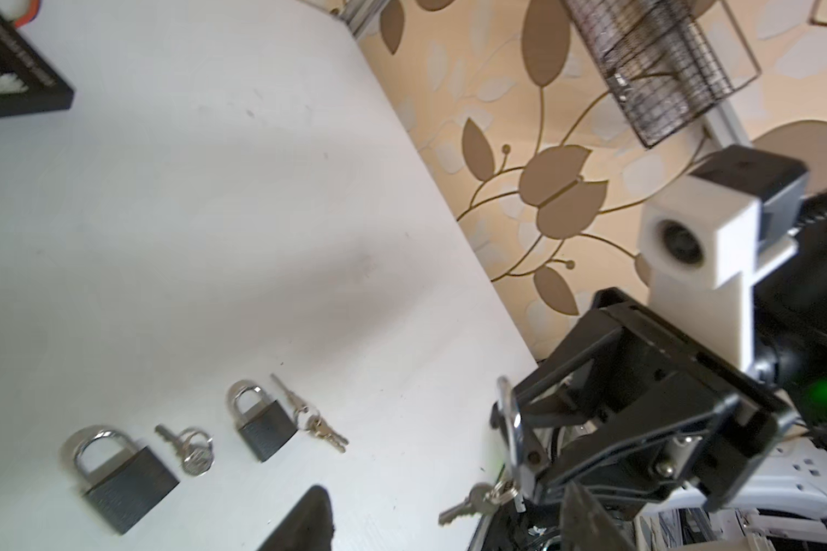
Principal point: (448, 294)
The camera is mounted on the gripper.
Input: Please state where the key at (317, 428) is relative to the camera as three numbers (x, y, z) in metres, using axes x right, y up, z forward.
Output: (-0.109, -0.101, 0.300)
